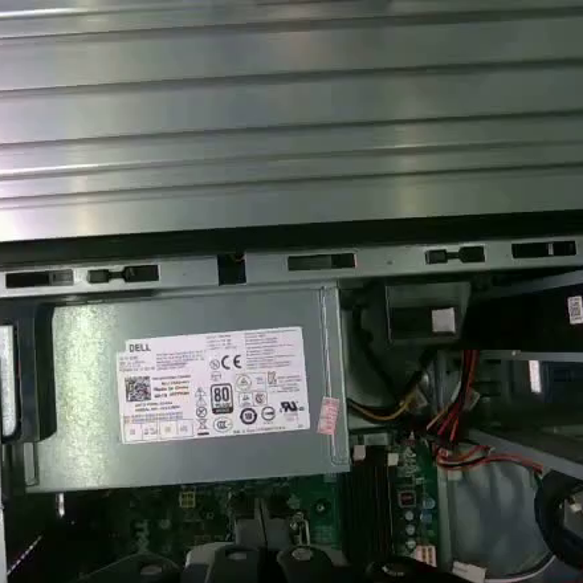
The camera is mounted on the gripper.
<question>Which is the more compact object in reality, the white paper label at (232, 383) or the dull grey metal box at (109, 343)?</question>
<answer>white paper label</answer>
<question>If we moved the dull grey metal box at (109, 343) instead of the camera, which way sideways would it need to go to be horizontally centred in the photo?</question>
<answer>right</answer>
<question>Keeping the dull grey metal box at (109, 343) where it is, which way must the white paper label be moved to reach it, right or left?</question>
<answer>left</answer>
